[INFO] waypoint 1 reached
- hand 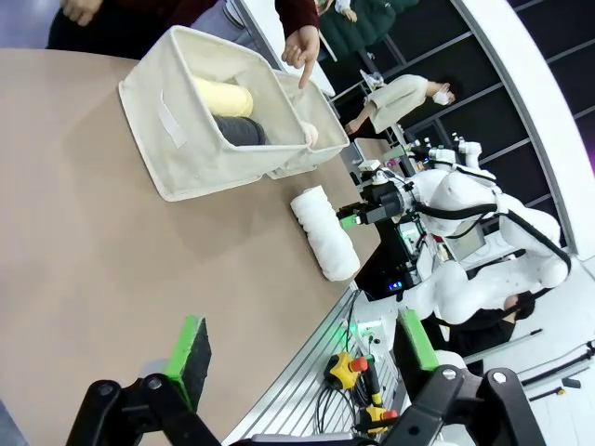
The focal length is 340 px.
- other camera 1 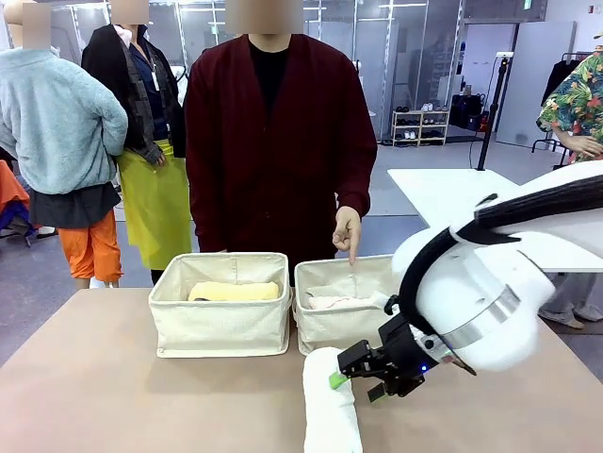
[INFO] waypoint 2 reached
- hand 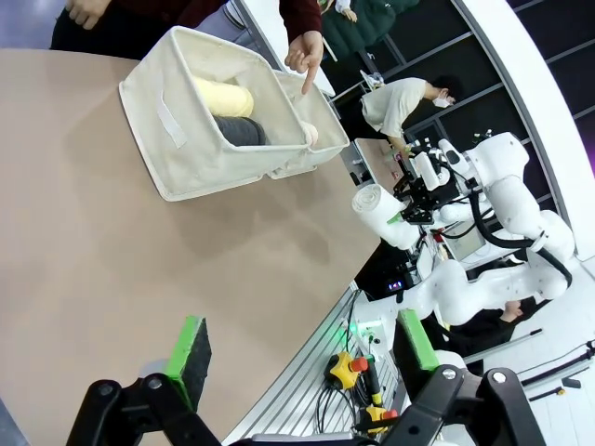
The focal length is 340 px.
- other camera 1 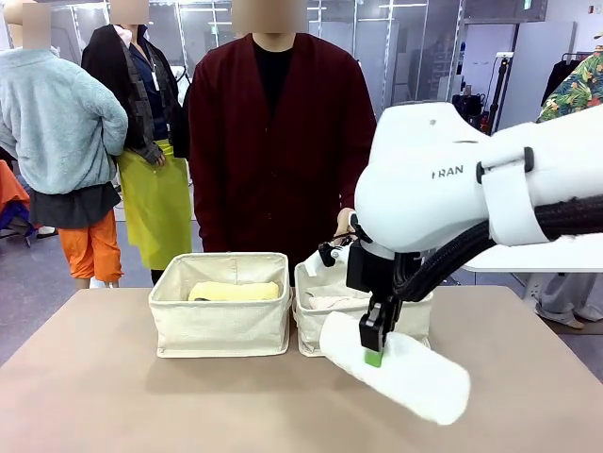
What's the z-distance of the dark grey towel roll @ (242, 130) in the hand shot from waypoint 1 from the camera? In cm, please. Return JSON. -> {"result_cm": 56.1}
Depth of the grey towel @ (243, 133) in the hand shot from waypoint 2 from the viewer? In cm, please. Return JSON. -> {"result_cm": 55.9}
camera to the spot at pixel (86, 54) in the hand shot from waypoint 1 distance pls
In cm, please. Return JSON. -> {"result_cm": 41.0}
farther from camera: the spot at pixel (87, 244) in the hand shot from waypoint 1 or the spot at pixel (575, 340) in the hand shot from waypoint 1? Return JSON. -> {"result": "spot at pixel (575, 340) in the hand shot from waypoint 1"}
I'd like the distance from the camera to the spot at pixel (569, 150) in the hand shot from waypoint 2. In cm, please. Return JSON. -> {"result_cm": 334.1}
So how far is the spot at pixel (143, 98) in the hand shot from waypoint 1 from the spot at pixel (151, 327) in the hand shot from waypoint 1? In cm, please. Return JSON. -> {"result_cm": 31.5}
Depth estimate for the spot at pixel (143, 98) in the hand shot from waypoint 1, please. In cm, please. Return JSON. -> {"result_cm": 42.9}
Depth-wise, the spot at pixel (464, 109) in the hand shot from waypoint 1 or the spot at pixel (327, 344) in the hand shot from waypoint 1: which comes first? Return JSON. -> {"result": "spot at pixel (327, 344) in the hand shot from waypoint 1"}
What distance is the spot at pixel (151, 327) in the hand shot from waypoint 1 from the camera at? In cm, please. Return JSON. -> {"result_cm": 36.0}
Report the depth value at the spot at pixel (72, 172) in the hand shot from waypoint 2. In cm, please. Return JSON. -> {"result_cm": 34.3}
